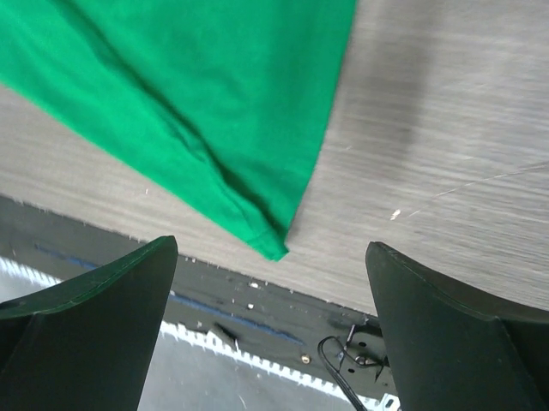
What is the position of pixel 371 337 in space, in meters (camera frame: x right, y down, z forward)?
(0.078, 0.109, 0.275)

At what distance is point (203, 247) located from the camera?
0.947 feet

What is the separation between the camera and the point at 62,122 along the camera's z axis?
0.258 metres

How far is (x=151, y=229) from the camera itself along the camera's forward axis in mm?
297

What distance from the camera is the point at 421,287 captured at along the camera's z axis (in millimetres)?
92

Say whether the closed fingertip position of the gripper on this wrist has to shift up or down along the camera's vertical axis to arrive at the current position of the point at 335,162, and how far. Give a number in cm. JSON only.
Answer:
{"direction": "up", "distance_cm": 4.5}

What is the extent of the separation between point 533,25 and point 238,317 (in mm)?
298

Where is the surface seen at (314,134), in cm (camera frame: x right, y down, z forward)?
(2.3, -4.2, 20.2)

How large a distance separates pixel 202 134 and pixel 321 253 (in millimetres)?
121

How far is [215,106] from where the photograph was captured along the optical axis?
0.213 metres

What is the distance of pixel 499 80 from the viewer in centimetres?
16.0

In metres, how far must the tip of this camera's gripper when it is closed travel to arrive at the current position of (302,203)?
0.088

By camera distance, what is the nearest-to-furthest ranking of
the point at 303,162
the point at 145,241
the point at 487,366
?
the point at 487,366 < the point at 303,162 < the point at 145,241

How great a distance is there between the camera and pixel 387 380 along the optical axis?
0.296m

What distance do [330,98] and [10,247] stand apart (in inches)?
16.30

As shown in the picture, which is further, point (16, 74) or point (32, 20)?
point (16, 74)

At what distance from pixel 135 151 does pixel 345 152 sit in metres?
0.154

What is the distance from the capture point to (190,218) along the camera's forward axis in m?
0.275

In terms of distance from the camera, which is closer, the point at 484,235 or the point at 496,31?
the point at 496,31

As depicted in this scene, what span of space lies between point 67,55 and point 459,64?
23.9 centimetres

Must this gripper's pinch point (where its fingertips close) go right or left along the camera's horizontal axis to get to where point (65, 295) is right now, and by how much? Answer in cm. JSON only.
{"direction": "left", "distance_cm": 4.7}

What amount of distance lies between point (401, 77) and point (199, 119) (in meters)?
0.125

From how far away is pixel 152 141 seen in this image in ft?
0.786

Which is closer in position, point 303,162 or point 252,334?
point 303,162

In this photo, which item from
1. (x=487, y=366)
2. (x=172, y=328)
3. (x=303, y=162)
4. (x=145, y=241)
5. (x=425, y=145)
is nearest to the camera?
(x=487, y=366)

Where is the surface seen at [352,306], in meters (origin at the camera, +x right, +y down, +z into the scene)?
(0.061, 0.081, 0.268)

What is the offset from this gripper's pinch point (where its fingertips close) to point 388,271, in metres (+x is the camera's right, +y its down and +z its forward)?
(0.043, 0.005, -0.031)
